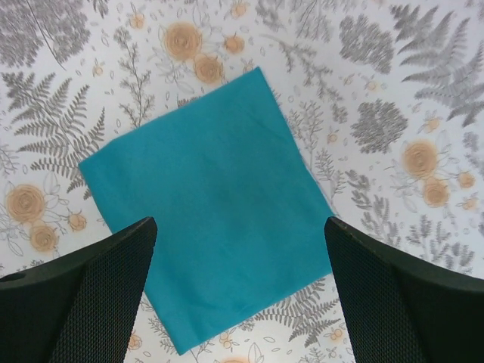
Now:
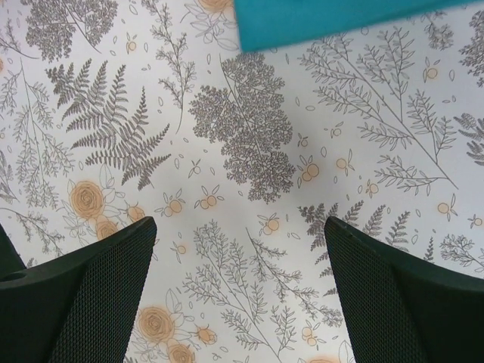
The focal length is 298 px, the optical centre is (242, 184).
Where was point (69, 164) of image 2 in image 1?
[11, 166]
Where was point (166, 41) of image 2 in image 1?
[131, 74]
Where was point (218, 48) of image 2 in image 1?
[177, 89]
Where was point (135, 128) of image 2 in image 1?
[90, 142]
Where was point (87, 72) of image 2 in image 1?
[48, 84]
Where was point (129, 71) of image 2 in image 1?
[92, 92]
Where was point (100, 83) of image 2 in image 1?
[61, 97]
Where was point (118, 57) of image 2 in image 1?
[83, 78]
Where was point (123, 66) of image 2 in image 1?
[87, 86]
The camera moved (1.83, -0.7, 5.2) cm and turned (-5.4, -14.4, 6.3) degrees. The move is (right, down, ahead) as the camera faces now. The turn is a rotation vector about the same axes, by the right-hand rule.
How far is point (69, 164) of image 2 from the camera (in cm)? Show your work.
Match in image 1: (11, 166)
Lens distortion: small
Without the rotation = (11, 166) rotated by (5.4, 14.4, -6.3) degrees = (110, 160)
Parallax in x = 110 - 69 = 41 px
Pixels from centre = 110 - 242 = -132 px
Depth = (focal length · move right - pixels from centre · move ahead) / parallax = (298 · 1.83 - (-132) · 5.2) / 41 = (545.34 - (-686.4)) / 41 = 1231.74 / 41 = 30.0 cm
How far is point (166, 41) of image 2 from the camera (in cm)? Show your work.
Match in image 1: (131, 74)
Lens distortion: small
Without the rotation = (131, 74) rotated by (5.4, 14.4, -6.3) degrees = (196, 58)
Parallax in x = 196 - 166 = 30 px
Pixels from centre = 196 - 242 = -46 px
Depth = (focal length · move right - pixels from centre · move ahead) / parallax = (298 · 1.83 - (-46) · 5.2) / 30 = (545.34 - (-239.2)) / 30 = 784.54 / 30 = 26.2 cm
